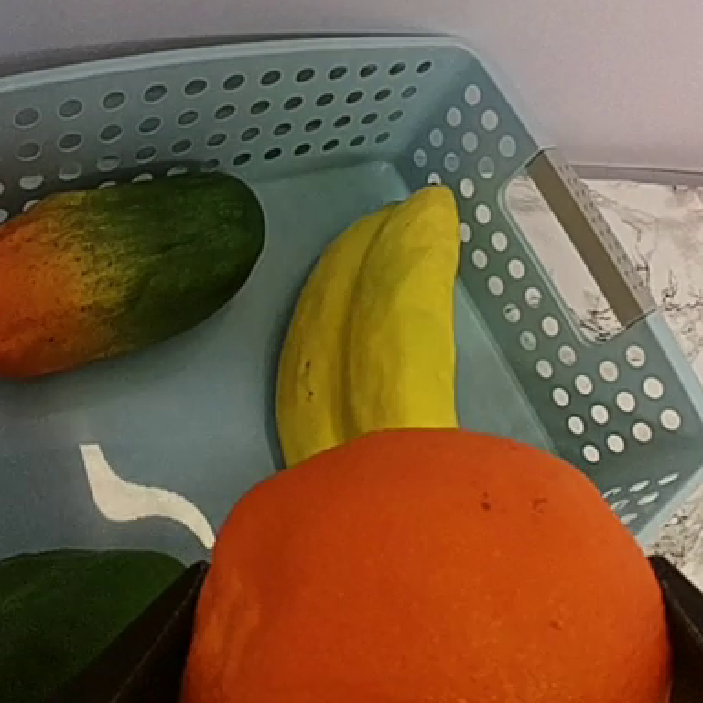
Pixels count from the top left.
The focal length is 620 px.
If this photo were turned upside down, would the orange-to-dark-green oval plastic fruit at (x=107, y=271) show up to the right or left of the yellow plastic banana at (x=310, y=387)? right
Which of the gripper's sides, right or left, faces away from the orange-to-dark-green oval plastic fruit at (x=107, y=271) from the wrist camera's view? right
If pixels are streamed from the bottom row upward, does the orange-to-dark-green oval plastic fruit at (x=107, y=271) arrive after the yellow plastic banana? yes
